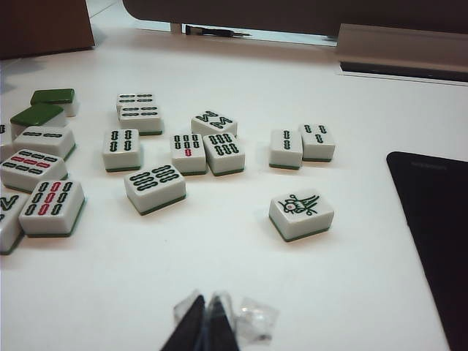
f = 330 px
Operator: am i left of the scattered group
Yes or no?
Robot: no
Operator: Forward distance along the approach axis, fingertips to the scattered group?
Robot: about 6.7 inches
